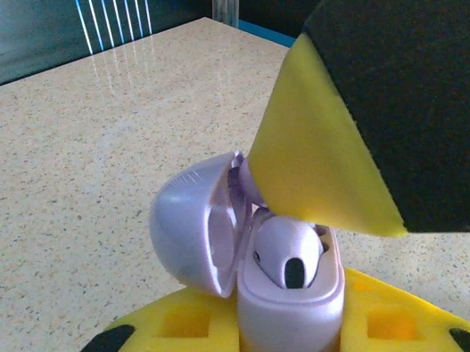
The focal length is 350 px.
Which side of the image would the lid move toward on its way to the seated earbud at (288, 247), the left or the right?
right
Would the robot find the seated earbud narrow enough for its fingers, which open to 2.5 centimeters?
Yes
